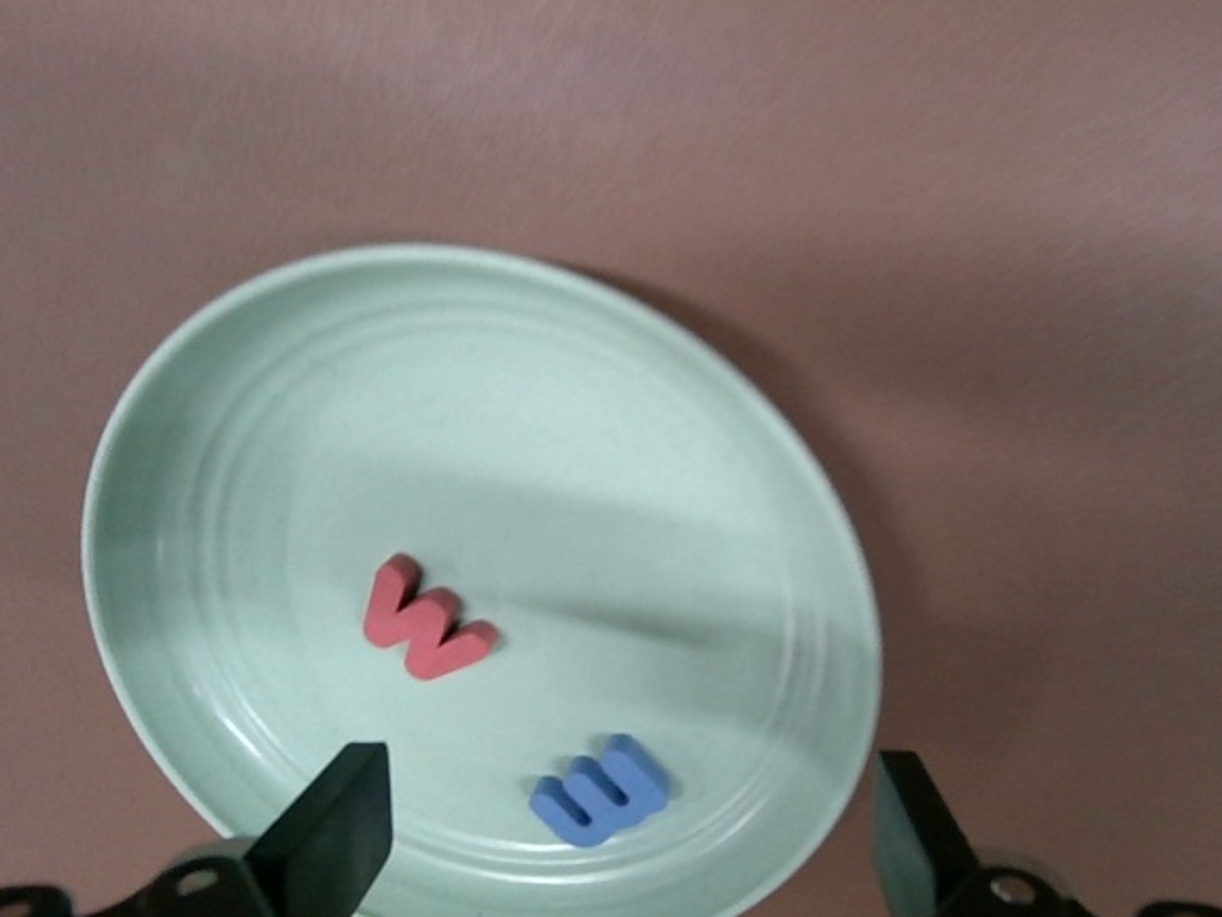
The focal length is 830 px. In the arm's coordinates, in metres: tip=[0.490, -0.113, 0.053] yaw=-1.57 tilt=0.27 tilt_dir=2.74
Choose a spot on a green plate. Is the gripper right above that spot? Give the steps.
Green plate: at (531, 429)
Spot straight below the gripper: (668, 647)
Gap right in the image ~ -0.032 m
Gap up in the image ~ 0.060 m
Image right, in the arm's axes = (cos(yaw), sin(yaw)) = (cos(-1.57), sin(-1.57)) = (0.001, -1.000)
Image up, in the arm's axes = (-sin(yaw), cos(yaw)) = (1.000, 0.001)
Move = gap right * image right + gap up * image up = -0.032 * (0.001, -1.000) + 0.060 * (1.000, 0.001) = (0.060, 0.032) m
Goal = tip + move = (0.490, -0.113) + (0.060, 0.032) = (0.550, -0.081) m
Length of the move = sqrt(0.060**2 + 0.032**2) = 0.068 m
Lined up (within 0.02 m)? 0.068 >= 0.02, so no
